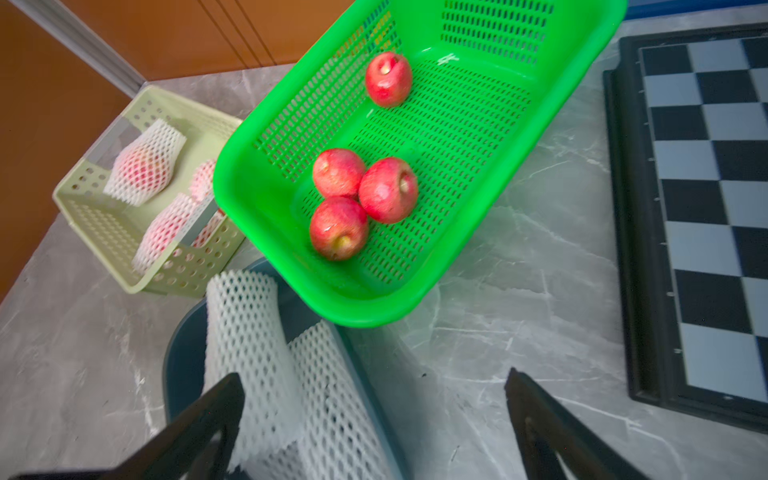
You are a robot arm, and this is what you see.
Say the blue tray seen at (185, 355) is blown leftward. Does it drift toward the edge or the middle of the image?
the edge
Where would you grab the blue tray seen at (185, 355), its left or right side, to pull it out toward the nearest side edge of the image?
left
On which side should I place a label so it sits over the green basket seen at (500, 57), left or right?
right
